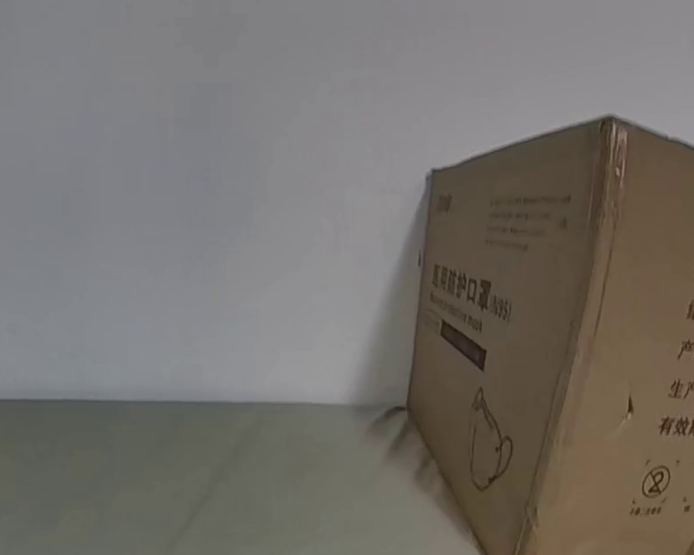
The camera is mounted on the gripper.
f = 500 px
In the comparison between pixel (62, 225) and pixel (612, 505), the closer to the camera is pixel (612, 505).
The distance between the lens and pixel (329, 300) is 40 inches.
The camera is separated from pixel (103, 164) by 37 inches.
The camera sees pixel (468, 431) at a depth of 26 inches.
Pixel (651, 40) lies at a distance from pixel (62, 225) of about 53 inches.
The depth of pixel (651, 40) is 40 inches.
The picture puts pixel (160, 25) at a depth of 36 inches.
Measured point to point, pixel (103, 164) and pixel (468, 431) are 33 inches apart.
